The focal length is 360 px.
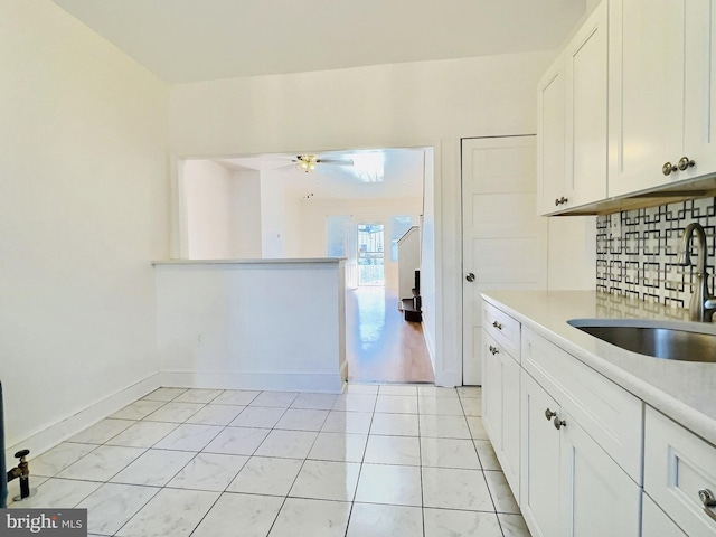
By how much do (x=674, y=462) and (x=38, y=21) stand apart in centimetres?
333

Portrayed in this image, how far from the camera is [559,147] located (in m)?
1.88

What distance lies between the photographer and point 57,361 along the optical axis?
2.19 m

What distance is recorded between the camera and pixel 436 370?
120 inches

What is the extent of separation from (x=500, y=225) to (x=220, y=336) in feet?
8.35

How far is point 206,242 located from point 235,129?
7.94ft

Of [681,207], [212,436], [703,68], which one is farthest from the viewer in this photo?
[212,436]

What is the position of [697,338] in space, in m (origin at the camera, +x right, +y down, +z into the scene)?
(1.13, 0.23, 1.18)

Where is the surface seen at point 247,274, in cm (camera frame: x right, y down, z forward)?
(-95, 5, 307)

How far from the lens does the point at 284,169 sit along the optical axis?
627 centimetres

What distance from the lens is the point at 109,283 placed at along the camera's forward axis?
2.59 metres

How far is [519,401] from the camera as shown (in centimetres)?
147

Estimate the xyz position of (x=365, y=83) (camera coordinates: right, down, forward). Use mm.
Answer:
(60, -1537, 2957)

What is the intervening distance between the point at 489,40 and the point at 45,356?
11.8ft

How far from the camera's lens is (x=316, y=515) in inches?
60.9

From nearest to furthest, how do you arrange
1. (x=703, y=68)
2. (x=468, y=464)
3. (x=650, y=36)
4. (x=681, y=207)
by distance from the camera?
(x=703, y=68)
(x=650, y=36)
(x=681, y=207)
(x=468, y=464)

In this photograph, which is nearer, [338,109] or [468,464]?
[468,464]

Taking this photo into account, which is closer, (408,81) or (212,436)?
(212,436)

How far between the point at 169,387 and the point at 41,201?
1774 mm

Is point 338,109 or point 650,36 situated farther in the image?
point 338,109

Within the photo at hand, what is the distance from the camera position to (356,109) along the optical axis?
2.97 metres

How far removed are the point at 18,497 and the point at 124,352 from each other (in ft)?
3.84

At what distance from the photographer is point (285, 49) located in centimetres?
266
